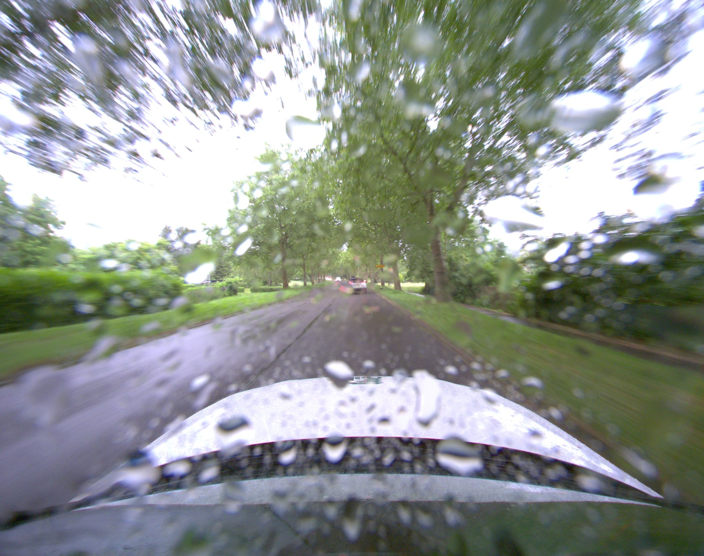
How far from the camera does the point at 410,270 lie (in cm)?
3788

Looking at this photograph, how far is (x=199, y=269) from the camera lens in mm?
75744

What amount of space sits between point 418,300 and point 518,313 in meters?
7.64

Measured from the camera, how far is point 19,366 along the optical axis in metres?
4.49

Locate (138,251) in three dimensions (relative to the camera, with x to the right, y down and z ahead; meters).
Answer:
(-19.93, -2.27, 24.09)

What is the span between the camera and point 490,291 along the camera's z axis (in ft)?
71.3

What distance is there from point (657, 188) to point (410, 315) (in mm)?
10261

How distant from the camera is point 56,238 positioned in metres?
40.9

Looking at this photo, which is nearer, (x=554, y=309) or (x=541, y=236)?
(x=541, y=236)

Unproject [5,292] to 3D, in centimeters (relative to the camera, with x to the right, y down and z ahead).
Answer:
(-1348, 62, 1009)

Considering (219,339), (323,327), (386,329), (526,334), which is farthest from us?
(323,327)

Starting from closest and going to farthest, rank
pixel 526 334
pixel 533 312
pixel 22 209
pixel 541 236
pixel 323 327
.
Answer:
pixel 526 334 → pixel 323 327 → pixel 541 236 → pixel 533 312 → pixel 22 209

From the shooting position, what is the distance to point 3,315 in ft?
32.7

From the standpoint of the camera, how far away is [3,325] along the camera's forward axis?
391 inches

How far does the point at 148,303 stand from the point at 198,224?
45.6ft

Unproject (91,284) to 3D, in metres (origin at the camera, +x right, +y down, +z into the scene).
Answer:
(-13.51, 0.38, 13.40)

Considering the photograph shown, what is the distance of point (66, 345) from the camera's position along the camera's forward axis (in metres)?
5.36

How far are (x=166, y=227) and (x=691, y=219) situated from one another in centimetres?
9219

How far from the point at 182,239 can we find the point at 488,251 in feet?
253

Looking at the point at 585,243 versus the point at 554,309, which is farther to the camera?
the point at 554,309

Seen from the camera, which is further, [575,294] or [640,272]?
[575,294]

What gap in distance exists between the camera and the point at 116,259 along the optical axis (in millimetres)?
24094

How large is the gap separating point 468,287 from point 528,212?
14996mm
